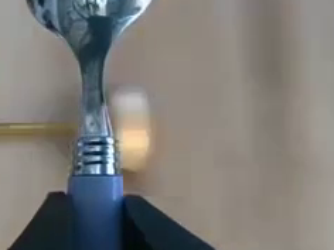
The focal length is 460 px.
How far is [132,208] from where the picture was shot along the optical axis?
0.095m

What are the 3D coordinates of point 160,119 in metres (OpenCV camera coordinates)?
(-0.004, -0.003, 0.226)

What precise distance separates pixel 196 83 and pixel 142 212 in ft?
0.484

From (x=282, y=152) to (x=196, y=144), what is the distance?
0.137 ft

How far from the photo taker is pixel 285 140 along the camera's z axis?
23.8 centimetres

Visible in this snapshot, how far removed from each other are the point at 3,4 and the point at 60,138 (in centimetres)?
7.6

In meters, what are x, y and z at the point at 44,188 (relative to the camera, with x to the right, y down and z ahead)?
(-0.057, 0.030, 0.205)

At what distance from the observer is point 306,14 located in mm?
257

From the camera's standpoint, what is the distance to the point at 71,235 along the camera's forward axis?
3.11 inches

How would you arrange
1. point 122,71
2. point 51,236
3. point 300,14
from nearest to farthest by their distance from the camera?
point 51,236
point 122,71
point 300,14

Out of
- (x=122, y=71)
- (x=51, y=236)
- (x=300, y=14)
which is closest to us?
(x=51, y=236)

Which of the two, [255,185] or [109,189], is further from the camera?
[255,185]

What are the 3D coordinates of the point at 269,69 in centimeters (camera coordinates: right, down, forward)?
(4.9, -2.7, 24.5)

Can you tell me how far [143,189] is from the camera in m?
0.216

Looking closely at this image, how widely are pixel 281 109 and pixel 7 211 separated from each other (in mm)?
141

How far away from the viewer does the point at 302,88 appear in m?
0.247

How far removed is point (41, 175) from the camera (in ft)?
0.677

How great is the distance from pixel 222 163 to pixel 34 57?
0.104m

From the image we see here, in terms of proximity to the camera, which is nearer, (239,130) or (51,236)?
(51,236)

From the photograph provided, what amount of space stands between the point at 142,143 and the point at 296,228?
3.20 inches

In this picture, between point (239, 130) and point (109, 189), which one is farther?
point (239, 130)

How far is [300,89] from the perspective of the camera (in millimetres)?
246

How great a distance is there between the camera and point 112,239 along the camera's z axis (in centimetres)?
9.3
